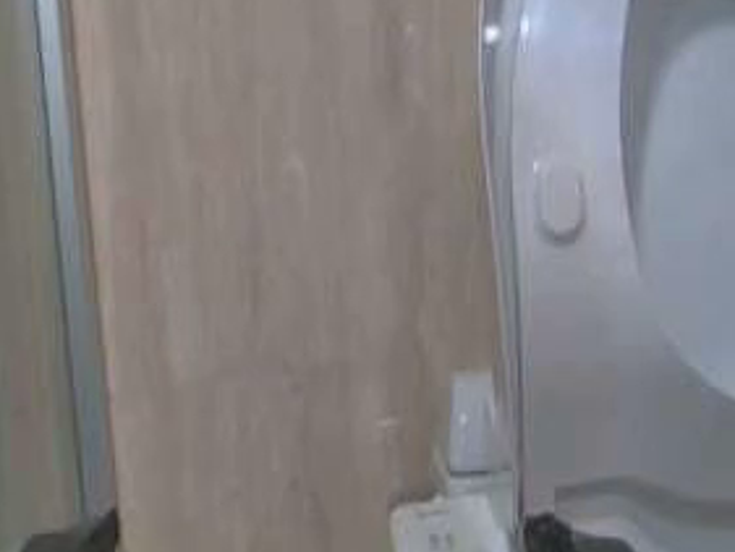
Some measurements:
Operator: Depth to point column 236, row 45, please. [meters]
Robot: Approximately 0.97 meters.
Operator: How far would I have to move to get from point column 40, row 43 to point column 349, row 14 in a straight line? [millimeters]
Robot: About 349 millimeters apart.
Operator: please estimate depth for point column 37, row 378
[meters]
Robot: The depth is 0.84 meters.
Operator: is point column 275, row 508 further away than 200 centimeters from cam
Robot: No.
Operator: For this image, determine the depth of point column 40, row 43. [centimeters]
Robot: It's 91 centimeters away.
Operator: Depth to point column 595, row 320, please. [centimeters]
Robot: About 61 centimeters from the camera.
